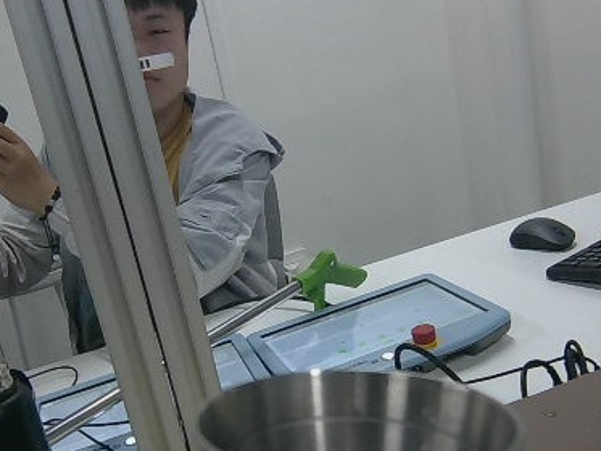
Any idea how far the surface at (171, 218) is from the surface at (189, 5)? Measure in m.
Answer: approx 0.88 metres
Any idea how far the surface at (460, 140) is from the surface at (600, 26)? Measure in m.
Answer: approx 0.68 metres
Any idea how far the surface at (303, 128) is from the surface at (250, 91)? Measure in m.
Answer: approx 0.22 metres
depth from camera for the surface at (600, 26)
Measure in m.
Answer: Approximately 2.20 metres.
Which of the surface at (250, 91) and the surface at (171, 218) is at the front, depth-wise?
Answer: The surface at (171, 218), it seems.
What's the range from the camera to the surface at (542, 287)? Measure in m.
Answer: Roughly 1.06 metres.
